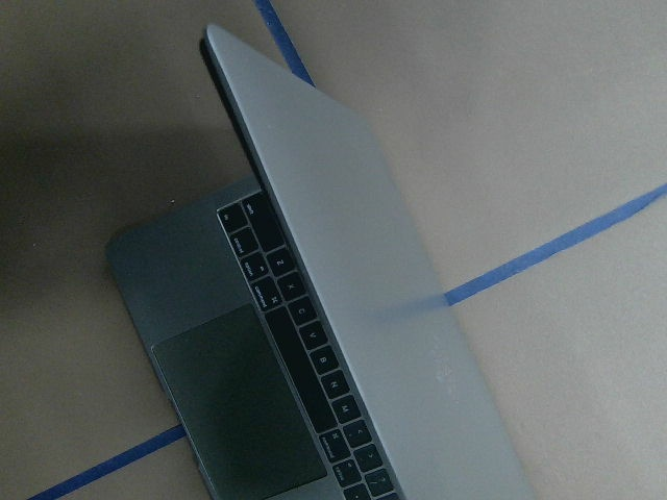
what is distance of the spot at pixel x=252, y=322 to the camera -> Roughly 13.6 inches.
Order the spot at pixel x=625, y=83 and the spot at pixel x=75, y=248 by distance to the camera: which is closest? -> the spot at pixel x=625, y=83
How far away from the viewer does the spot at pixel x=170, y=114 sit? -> It's roughly 13.9 inches from the lens.
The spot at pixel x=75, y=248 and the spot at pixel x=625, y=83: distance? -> Best guess: 15.9 inches.
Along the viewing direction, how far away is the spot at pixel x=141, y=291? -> The spot at pixel x=141, y=291 sits about 14.1 inches away.
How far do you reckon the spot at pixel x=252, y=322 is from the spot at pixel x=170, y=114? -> Roughly 6.4 inches.
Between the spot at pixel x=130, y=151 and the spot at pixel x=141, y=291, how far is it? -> Approximately 4.1 inches.
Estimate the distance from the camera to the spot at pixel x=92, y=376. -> About 14.6 inches.
